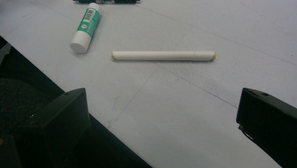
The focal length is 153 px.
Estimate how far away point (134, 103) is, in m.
0.196
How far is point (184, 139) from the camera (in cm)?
16.8
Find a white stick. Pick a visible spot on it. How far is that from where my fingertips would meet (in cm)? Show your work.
Where the fingertips would meet: pixel (160, 95), depth: about 11.2 cm
White stick: pixel (163, 55), depth: about 21.3 cm
Forward = object depth - fingertip depth = 21.3 - 11.2 = 10.1 cm
Right of the fingertips: about 1.3 cm
Down from the fingertips: about -4.8 cm
Straight-line distance = sqrt(forward^2 + right^2 + down^2) = sqrt(10.1^2 + 1.3^2 + (-4.8)^2) = 11.3 cm
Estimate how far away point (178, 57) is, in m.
0.211
